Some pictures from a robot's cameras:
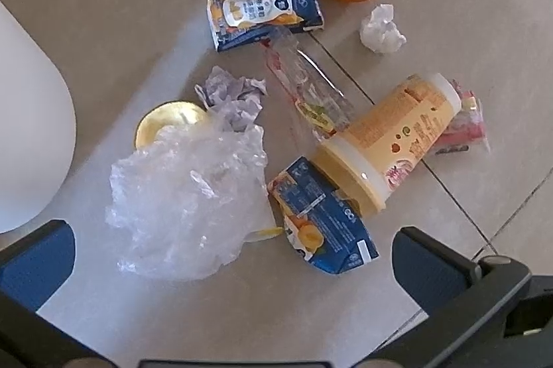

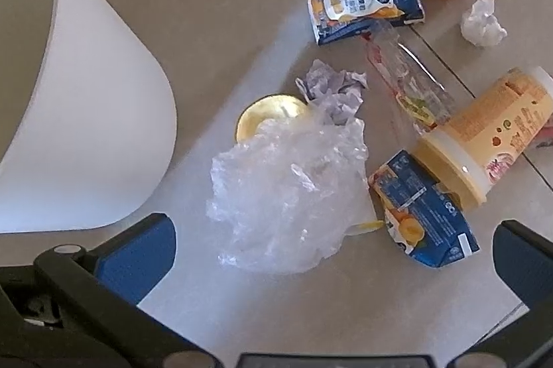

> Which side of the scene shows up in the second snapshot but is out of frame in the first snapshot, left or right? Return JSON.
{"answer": "left"}
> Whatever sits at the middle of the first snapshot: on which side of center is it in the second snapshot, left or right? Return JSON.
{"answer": "right"}
